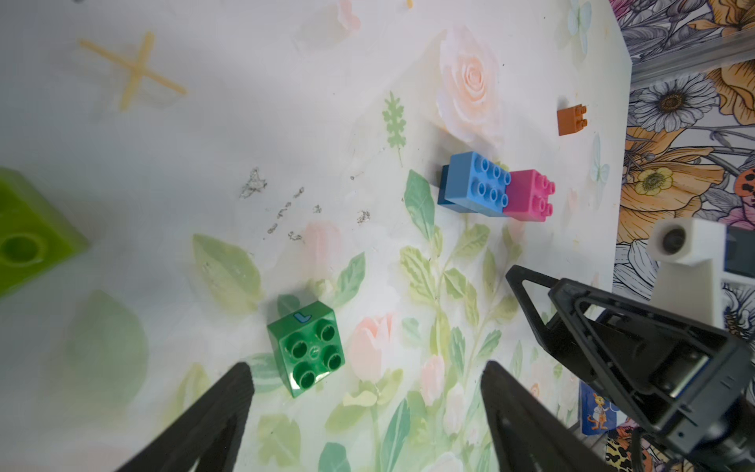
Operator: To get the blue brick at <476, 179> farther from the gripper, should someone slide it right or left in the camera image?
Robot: right
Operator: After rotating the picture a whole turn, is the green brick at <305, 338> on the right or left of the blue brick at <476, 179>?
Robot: left
